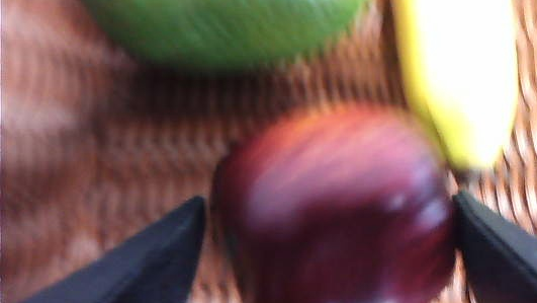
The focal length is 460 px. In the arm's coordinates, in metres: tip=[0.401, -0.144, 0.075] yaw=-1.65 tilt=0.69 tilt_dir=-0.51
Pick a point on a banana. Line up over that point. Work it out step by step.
Banana: pixel (449, 6)
Going straight down, the gripper lands at: (334, 207)
Gap right in the image ≈ 0.038 m
Gap up in the image ≈ 0.062 m
Image right, in the arm's axes = (cos(yaw), sin(yaw)) = (cos(-1.65), sin(-1.65)) = (-0.079, -0.997)
Image up, in the arm's axes = (-sin(yaw), cos(yaw)) = (0.997, -0.079)
Move = gap right × image right + gap up × image up = 0.038 × (-0.079, -0.997) + 0.062 × (0.997, -0.079) = (0.059, -0.043) m
New position = tip + move = (0.401, -0.144) + (0.059, -0.043) = (0.460, -0.187) m
Distance to move = √(0.059² + (-0.043)²) = 0.073 m
Lined up before the move (within 0.02 m)? 0.073 ≥ 0.02, so no
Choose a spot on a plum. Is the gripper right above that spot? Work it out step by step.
Plum: pixel (334, 228)
Going straight down, the gripper lands at: (334, 207)
Gap right in the image ≈ -0.008 m
Gap up in the image ≈ -0.006 m
Image right, in the arm's axes = (cos(yaw), sin(yaw)) = (cos(-1.65), sin(-1.65)) = (-0.079, -0.997)
Image up, in the arm's axes = (-sin(yaw), cos(yaw)) = (0.997, -0.079)
Move = gap right × image right + gap up × image up = -0.008 × (-0.079, -0.997) + (-0.006) × (0.997, -0.079) = (-0.005, 0.008) m
New position = tip + move = (0.401, -0.144) + (-0.005, 0.008) = (0.396, -0.136) m
Distance to move = √((-0.005)² + 0.008²) = 0.009 m
Lined up (within 0.02 m)? 0.009 < 0.02, so yes
